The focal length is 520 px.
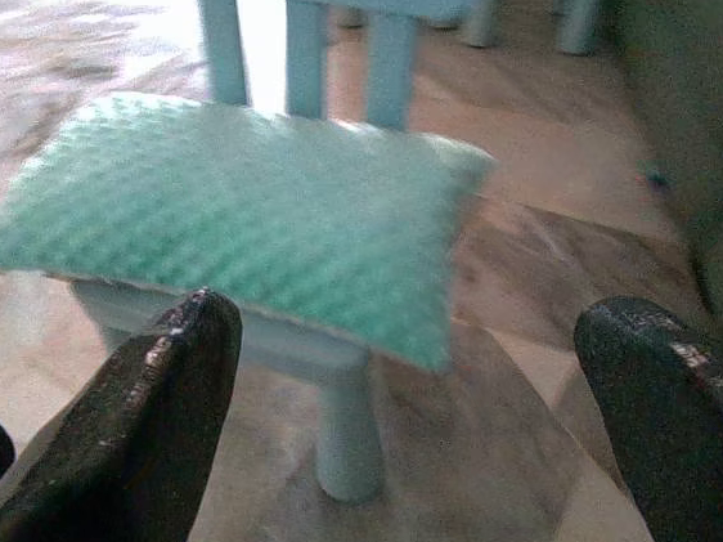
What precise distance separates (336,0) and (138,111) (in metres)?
0.22

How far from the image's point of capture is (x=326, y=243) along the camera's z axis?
1.365 feet

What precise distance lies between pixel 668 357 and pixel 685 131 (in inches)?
38.56

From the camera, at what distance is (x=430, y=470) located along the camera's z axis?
690mm

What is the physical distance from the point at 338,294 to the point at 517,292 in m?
0.55

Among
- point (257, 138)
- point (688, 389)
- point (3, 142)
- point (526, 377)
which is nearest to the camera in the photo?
point (688, 389)

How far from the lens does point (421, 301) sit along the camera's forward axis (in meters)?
0.41

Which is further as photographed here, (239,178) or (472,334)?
(472,334)

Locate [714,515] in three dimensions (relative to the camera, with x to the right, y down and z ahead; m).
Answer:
(0.045, 0.032, 0.066)

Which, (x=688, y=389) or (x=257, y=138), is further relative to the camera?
(x=257, y=138)

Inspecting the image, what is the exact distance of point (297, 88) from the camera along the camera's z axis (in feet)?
1.85

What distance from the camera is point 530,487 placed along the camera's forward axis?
0.68 meters

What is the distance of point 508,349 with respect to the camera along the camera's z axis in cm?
81.0

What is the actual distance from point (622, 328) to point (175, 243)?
1.324ft

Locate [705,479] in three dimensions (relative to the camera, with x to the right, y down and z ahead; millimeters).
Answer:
(45, 27, 67)

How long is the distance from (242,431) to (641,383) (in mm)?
701

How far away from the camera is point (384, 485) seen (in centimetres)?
67.3

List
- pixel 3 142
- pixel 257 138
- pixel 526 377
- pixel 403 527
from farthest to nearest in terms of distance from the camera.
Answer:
pixel 3 142, pixel 526 377, pixel 403 527, pixel 257 138

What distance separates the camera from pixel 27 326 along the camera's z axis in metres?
0.84

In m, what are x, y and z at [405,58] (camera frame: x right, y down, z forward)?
(0.043, -0.208, 0.517)

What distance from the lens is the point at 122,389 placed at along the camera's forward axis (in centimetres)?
6.5

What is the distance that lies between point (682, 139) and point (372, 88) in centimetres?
63.8

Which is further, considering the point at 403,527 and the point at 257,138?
the point at 403,527
